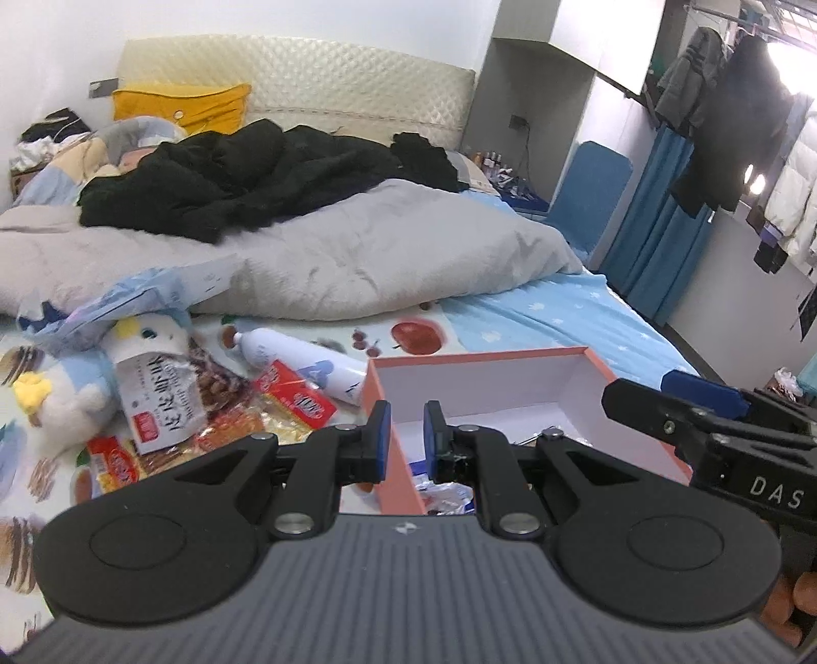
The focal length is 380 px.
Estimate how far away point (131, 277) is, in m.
0.370
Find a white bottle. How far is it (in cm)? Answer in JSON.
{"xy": [338, 374], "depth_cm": 47.4}
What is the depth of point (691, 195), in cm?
117.6
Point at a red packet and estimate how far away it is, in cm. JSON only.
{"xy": [279, 381], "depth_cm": 46.1}
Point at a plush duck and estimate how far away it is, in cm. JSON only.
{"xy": [86, 406], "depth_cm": 29.2}
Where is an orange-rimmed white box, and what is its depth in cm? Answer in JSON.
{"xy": [517, 393], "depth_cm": 53.5}
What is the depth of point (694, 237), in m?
1.780
